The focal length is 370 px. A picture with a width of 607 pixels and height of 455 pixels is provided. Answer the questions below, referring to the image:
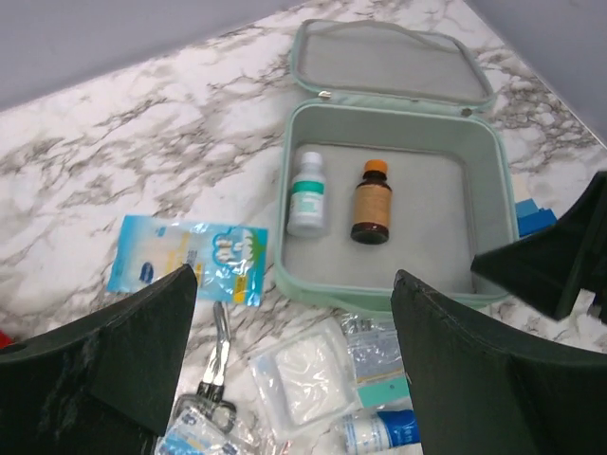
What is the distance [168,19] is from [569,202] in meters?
0.609

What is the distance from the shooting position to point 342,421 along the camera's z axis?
0.388 meters

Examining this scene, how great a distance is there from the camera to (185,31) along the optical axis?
21.24 inches

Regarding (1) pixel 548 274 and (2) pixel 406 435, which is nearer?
(1) pixel 548 274

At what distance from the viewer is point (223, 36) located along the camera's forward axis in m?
0.564

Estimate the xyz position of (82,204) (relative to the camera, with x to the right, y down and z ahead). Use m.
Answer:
(-0.276, -0.034, 0.455)

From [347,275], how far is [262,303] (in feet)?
0.346

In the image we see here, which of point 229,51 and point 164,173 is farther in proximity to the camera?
point 229,51

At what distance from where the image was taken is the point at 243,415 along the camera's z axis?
1.267 ft

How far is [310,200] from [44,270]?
12.50 inches

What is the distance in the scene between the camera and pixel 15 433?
0.205 feet

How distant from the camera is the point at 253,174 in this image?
48.4cm

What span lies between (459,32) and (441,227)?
0.354m

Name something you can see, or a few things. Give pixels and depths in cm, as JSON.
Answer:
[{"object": "orange cap", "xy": [377, 166], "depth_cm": 45.4}, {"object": "blue-and-white tube", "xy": [378, 433], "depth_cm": 36.3}, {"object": "blue-printed packet", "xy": [185, 256], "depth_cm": 42.5}, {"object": "teal label", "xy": [308, 188], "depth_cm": 42.7}, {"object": "gauze packet", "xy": [302, 376], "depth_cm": 38.5}, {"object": "teal-strip bag", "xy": [384, 383], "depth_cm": 39.3}]

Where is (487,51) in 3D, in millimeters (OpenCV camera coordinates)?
(293, -291, 592)

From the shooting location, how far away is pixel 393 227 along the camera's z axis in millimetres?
465

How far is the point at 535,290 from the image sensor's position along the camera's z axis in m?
0.265

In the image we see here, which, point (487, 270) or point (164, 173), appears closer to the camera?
point (487, 270)
